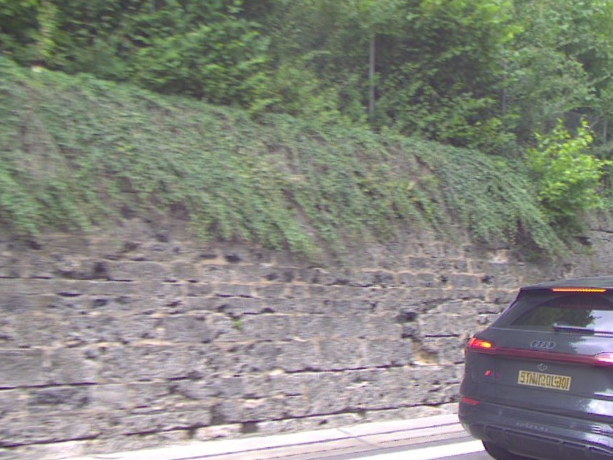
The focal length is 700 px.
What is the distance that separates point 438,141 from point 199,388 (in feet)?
15.8

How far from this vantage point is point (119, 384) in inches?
227

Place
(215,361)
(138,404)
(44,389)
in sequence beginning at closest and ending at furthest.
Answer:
(44,389) < (138,404) < (215,361)

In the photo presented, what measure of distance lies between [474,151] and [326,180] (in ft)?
9.36

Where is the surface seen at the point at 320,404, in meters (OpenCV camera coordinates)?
(0.14, 1.71, 7.09)

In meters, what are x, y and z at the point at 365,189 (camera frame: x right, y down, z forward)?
(0.66, -0.45, 8.36)

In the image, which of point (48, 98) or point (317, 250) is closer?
point (48, 98)

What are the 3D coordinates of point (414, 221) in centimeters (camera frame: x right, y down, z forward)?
(127, -8, 864)

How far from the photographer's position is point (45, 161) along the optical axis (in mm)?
5882

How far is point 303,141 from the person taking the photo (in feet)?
25.8

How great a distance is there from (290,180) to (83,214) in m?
2.40

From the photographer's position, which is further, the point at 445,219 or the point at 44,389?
the point at 445,219

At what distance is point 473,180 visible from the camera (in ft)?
31.6

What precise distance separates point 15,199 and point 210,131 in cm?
224

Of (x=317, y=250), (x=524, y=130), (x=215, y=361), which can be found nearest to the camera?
(x=215, y=361)

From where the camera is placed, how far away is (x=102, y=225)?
608 centimetres

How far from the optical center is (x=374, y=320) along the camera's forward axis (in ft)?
25.8

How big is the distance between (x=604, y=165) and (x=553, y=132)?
3.64 feet

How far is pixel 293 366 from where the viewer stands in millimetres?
7014

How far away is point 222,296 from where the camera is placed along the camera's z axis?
668 centimetres

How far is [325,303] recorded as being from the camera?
7519 millimetres

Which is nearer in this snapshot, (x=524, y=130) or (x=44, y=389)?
(x=44, y=389)

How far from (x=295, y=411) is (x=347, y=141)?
3.14 metres
